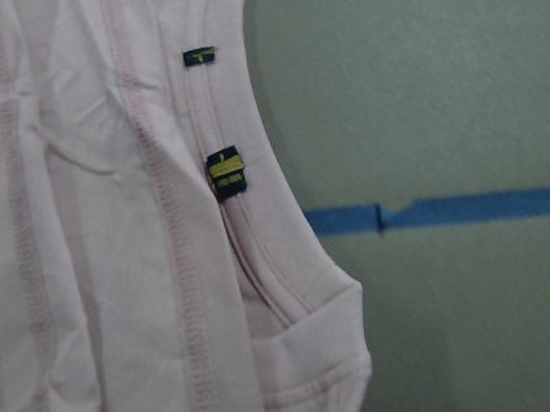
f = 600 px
Estimate, in the real 3D scene, the distance from the point at [359, 298] to the point at [30, 167]. In m, please.

I get 0.13 m.

Estimate, in the real 3D scene, the distance from the point at [94, 151] to the point at [337, 183]. In m, please.

I get 0.09 m.

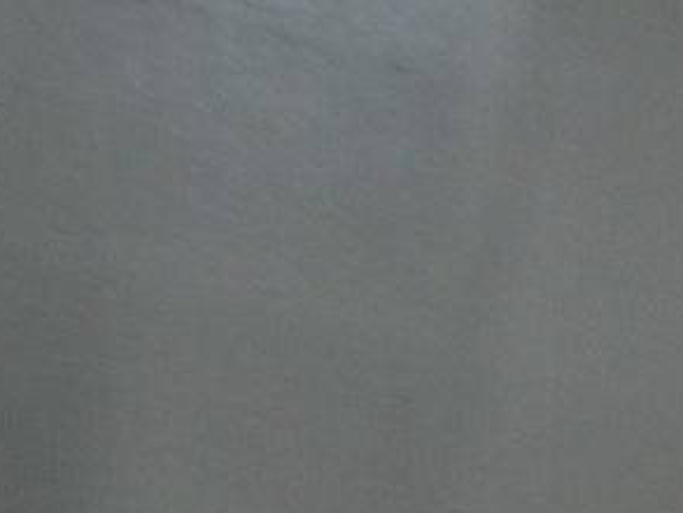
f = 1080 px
Estimate, in the real 3D scene, the distance from the point at [22, 173] to the point at [120, 297]. In m, please.

I get 0.05 m.

Estimate, in the real 3D scene, the distance from the point at [187, 113] to the point at [579, 285]. In m, please.

I get 0.13 m.

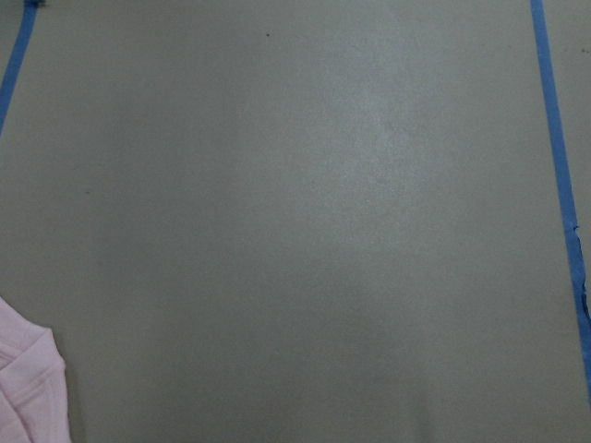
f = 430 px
Estimate, in the real 3D scene, the distance from the point at [377, 195] to the point at [560, 22]. In m, please.

I get 0.22 m.

Estimate, in the real 3D scene, the distance from the point at [34, 310] to the point at [259, 59]. In m, please.

I get 0.23 m.

